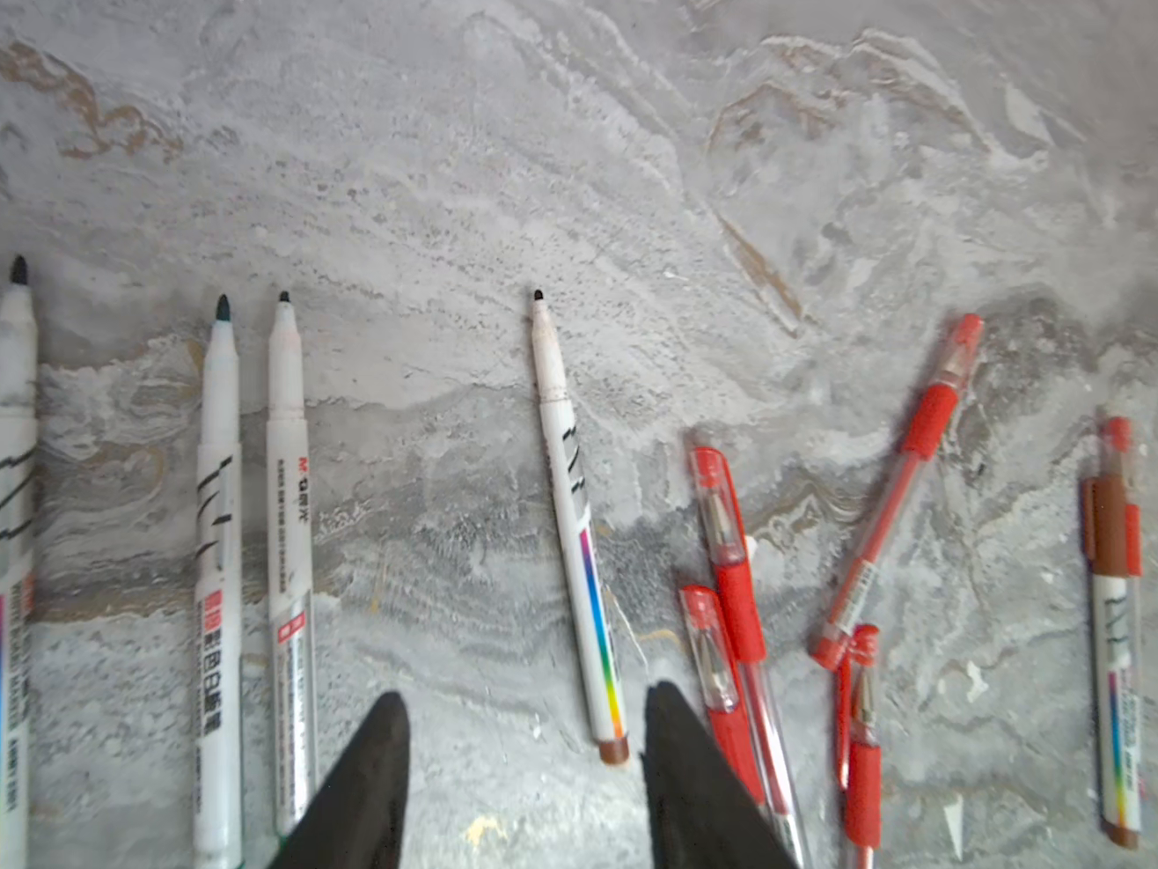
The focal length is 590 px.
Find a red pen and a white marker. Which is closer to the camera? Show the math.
Red pen: pixel (950, 376), depth ~ 23.1 cm
White marker: pixel (217, 791), depth ~ 13.5 cm
Comparison: 13.5 < 23.1
Answer: white marker
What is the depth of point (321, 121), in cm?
17.0
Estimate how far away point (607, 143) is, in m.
0.201
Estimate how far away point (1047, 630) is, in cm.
24.6
